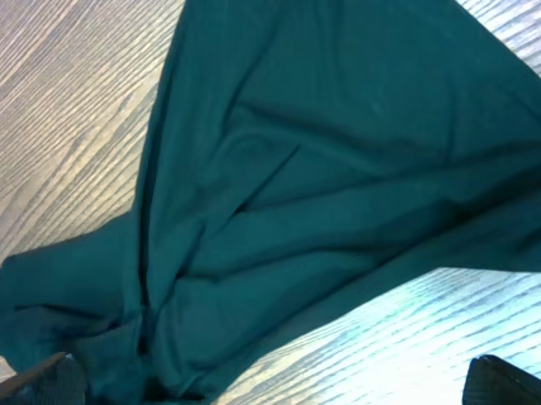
forward distance from the gripper tips along the gripper's axis to the dark fabric seen at (369, 156)	24.1 cm
L/R of the dark fabric seen at (369, 156) w.r.t. gripper	Right
